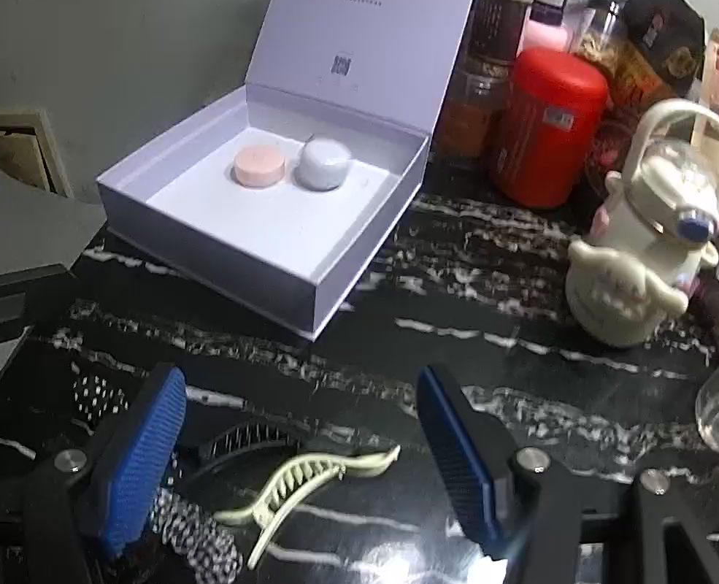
Less than 20 cm from the camera: is that where the spot at pixel <390, 365> is?
A. No
B. Yes
A
What's nearer the camera in this picture, the spot at pixel <271, 175> or the spot at pixel <132, 243>?
A. the spot at pixel <132, 243>
B. the spot at pixel <271, 175>
A
What's the camera's distance to the spot at pixel <347, 539>?
A. 14.7 cm
B. 9.3 cm
C. 23.1 cm
C
Distance between the spot at pixel <408, 510> and the spot at pixel <271, 175> please
A. 9.1 cm
B. 13.8 cm
C. 31.7 cm
D. 20.9 cm
C
Estimate how far from the lens the spot at pixel <408, 510> is.
A. 39.3 cm
B. 63.0 cm
C. 101.1 cm
D. 24.5 cm
D
